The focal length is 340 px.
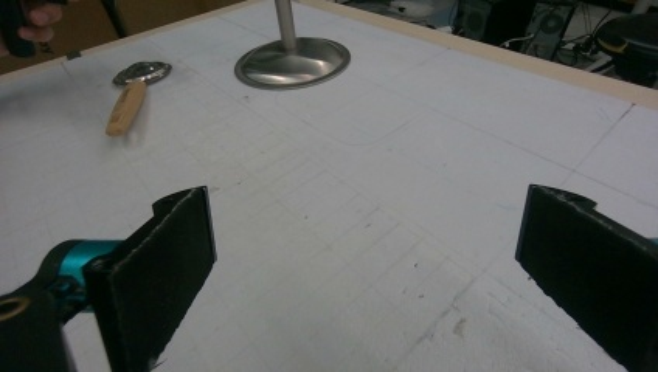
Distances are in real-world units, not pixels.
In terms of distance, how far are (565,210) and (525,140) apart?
0.245m

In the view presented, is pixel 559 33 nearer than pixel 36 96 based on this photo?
No

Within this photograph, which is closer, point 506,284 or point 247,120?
point 506,284

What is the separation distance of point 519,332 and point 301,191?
0.540 ft

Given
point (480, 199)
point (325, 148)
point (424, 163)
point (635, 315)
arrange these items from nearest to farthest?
point (635, 315), point (480, 199), point (424, 163), point (325, 148)

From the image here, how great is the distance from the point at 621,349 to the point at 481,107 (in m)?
0.296

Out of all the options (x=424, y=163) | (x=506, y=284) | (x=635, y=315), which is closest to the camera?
(x=635, y=315)

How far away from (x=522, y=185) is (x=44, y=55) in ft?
6.519

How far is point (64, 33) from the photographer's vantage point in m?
1.536

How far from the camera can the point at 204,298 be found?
20.2cm

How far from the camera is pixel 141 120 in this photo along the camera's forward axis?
1.173ft

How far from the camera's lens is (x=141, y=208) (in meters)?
0.262

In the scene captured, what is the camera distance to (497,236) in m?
0.218

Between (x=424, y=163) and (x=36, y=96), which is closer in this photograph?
(x=424, y=163)

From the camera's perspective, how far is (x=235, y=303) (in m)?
0.199

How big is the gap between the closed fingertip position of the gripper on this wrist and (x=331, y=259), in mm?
111

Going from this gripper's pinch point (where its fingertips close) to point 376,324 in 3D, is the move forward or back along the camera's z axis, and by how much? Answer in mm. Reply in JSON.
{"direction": "forward", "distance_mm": 71}

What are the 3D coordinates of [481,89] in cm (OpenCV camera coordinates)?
(15.9, -10.1, 35.0)

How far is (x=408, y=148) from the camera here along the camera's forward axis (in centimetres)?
28.9

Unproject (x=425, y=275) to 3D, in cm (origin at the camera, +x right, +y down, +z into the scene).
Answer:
(5.8, 5.4, 20.2)

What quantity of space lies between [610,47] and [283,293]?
112.7cm

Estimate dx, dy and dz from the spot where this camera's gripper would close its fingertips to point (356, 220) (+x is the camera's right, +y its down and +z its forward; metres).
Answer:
(0.010, 0.018, 0.124)

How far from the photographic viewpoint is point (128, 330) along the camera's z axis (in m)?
0.061

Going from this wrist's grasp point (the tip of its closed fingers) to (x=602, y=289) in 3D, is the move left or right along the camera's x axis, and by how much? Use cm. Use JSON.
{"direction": "right", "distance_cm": 4.6}

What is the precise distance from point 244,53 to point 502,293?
1.396 ft

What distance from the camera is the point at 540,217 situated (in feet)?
0.262

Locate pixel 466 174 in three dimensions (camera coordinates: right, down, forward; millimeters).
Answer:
(107, -9, 261)
